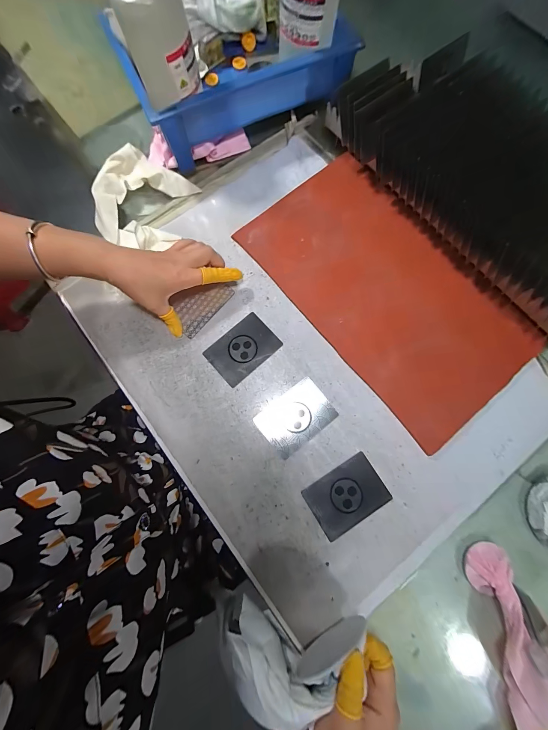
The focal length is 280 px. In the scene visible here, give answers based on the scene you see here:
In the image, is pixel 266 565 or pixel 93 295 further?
pixel 93 295

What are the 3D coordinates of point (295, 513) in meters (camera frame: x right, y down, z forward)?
(0.025, 0.171, 0.321)

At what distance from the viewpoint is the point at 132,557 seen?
215 millimetres

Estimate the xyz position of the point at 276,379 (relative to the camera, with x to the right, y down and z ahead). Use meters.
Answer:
(0.004, 0.018, 0.355)

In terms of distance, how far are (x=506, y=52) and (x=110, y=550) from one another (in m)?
0.700

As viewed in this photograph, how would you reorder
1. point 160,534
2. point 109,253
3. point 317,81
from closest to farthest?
point 160,534, point 109,253, point 317,81

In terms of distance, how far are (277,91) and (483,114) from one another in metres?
0.264

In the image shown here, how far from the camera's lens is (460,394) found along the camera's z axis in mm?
345

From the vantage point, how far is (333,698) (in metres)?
0.231

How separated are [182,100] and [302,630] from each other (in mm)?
627

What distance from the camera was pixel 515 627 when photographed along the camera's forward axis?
27.7 centimetres

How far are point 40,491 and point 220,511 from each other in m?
0.185

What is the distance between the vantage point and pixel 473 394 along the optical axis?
34.6 cm

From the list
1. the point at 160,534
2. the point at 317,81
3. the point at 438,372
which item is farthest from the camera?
the point at 317,81

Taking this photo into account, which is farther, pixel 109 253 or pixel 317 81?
pixel 317 81

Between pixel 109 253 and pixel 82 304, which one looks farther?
pixel 82 304

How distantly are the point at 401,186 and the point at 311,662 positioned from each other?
0.541m

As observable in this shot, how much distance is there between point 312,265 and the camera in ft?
1.266

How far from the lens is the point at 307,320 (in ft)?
1.218

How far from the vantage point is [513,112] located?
1.094 feet

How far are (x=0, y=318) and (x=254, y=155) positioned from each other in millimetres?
1390

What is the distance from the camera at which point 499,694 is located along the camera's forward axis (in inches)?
11.15

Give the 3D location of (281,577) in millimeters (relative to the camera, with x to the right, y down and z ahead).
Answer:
(8, 231, 304)
